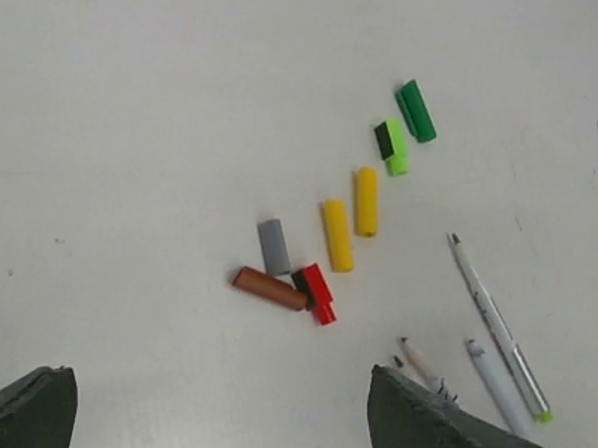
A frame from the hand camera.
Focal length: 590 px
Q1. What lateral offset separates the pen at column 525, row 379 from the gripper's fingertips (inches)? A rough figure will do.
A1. 8in to the right

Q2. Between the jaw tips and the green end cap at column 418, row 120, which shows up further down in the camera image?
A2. the jaw tips

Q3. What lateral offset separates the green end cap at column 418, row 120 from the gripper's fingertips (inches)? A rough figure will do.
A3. 5in to the right

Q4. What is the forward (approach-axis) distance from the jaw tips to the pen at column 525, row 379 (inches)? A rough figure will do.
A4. approximately 5in

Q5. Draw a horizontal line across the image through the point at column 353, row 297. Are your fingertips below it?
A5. yes

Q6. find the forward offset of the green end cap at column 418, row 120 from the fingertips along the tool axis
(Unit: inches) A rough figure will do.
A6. approximately 10in

